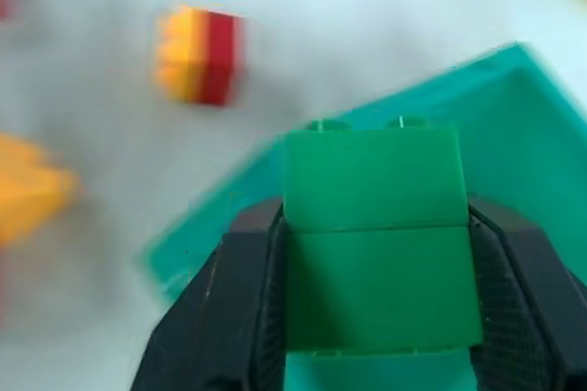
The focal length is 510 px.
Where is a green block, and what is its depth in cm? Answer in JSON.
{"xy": [368, 292], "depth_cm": 8.2}
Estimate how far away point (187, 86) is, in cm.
21.4
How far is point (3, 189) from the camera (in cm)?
16.7
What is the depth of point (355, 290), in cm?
8.2
